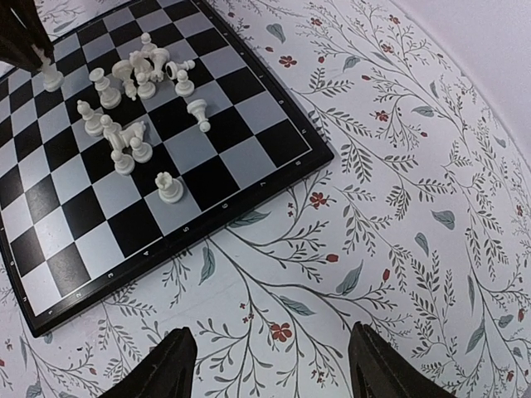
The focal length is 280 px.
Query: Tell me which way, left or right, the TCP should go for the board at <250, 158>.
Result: left
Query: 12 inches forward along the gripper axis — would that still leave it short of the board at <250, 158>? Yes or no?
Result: no
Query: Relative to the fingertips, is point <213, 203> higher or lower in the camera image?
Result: higher
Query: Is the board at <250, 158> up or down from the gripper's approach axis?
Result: up
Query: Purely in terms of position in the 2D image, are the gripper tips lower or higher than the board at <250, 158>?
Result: lower
